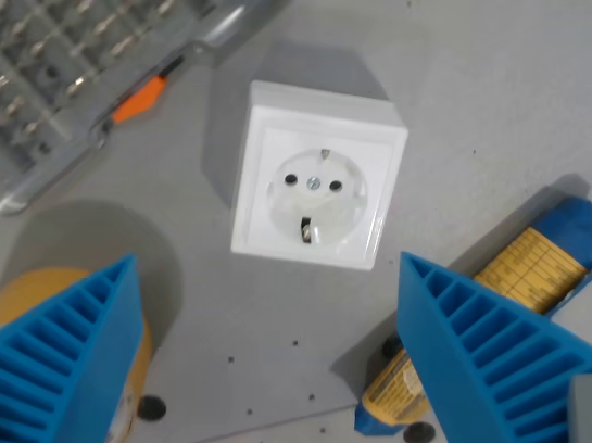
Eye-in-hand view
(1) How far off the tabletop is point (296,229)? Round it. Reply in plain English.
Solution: Its height is 0.04 metres.
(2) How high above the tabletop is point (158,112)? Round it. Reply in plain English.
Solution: Its height is 0.00 metres.
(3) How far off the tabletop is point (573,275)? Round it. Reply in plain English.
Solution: It's 0.03 metres up.
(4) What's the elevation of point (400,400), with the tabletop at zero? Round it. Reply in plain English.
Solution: It's 0.03 metres up.
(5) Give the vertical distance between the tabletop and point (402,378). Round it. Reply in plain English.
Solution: It's 0.03 metres up.
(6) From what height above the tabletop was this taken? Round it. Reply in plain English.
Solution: The camera is at 0.29 metres.
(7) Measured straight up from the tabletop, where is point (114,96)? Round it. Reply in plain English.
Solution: Its height is 0.02 metres.
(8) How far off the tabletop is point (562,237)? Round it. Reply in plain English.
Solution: Its height is 0.02 metres.
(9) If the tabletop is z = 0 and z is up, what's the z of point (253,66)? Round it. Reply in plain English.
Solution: Its height is 0.00 metres.
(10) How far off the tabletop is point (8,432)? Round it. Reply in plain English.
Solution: Its height is 0.22 metres.
